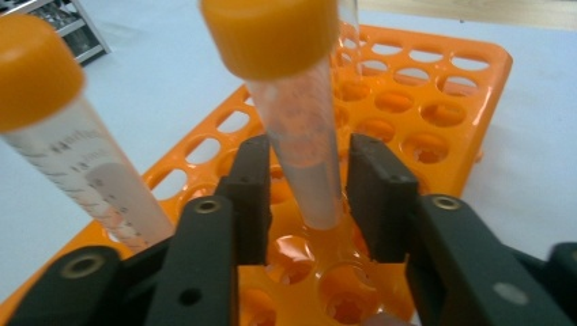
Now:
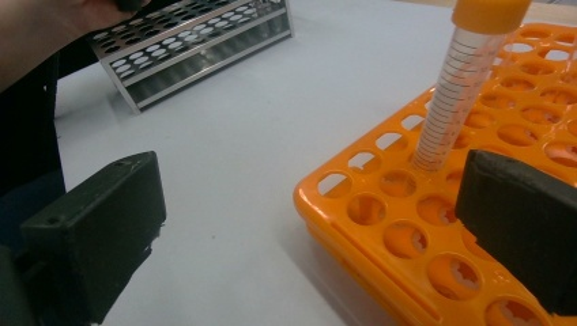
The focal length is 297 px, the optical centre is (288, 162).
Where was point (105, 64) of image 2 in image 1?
out of view
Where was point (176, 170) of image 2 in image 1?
out of view
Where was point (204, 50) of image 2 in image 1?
out of view
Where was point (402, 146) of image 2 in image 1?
hidden
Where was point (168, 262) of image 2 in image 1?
out of view
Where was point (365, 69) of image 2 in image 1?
[181, 87]
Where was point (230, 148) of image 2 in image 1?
out of view
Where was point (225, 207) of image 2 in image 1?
out of view
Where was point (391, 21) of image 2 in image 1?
hidden
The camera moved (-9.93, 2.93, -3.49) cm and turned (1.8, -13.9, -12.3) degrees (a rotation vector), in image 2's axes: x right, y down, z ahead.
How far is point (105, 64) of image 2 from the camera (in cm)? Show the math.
Match in image 1: out of view, so can't triangulate
Depth by eye ≈ 31.1 cm
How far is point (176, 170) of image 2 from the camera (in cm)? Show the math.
Match in image 1: out of view, so can't triangulate
Depth by eye ≈ 26.9 cm
